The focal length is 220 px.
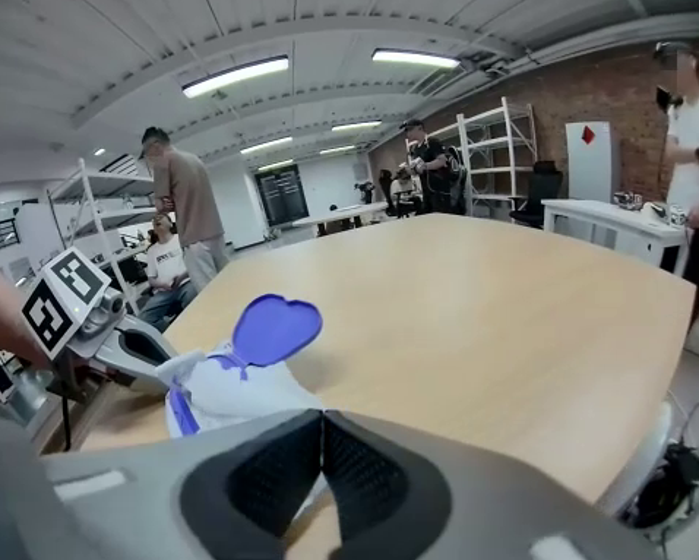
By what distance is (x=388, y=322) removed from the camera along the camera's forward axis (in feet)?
0.931

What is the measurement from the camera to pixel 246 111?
317.9cm

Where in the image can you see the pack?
[237, 385]

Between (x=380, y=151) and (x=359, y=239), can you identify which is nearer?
(x=359, y=239)

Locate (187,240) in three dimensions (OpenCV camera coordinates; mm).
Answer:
(-1108, -297, 1288)

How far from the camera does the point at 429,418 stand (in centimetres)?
14.6

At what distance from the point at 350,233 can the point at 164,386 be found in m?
0.863

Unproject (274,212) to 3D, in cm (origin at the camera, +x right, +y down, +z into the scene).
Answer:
(-199.8, -184.9, 564.2)

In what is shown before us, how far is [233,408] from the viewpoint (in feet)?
0.439

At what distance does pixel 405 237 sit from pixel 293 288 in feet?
1.378

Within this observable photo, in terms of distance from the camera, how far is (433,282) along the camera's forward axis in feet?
1.211

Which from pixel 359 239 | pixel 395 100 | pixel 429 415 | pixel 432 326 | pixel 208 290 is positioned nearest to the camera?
pixel 429 415

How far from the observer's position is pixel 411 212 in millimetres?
3952

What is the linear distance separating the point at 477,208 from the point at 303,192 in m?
4.159

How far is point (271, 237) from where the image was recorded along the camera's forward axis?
19.338ft

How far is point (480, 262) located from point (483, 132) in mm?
4714

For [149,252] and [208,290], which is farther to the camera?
[149,252]

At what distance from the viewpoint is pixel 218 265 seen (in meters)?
1.477
